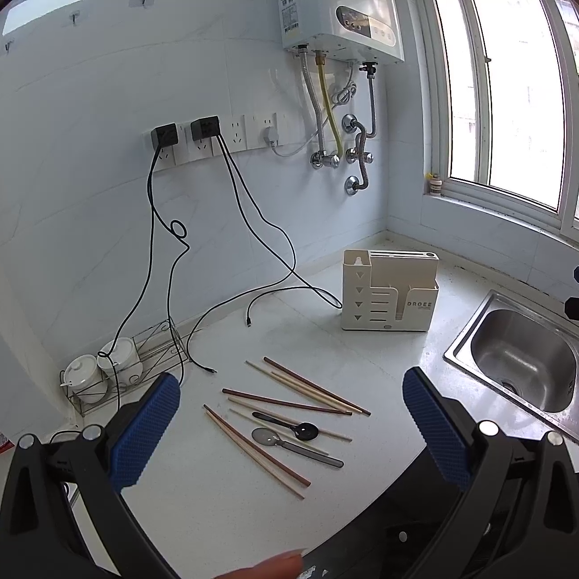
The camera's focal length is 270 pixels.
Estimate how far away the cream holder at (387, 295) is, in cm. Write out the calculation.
True size ≈ 18.3 cm
Opposite edges: (389, 331), (391, 249)
Size in the image = √((391 - 389)² + (331 - 249)²) = 82 px
Distance from the camera = focal length × true size / size in the image = 270 × 18.3 / 82 = 60.3 cm
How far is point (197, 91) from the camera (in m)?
0.430
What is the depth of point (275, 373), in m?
0.539
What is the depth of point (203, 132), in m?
0.430
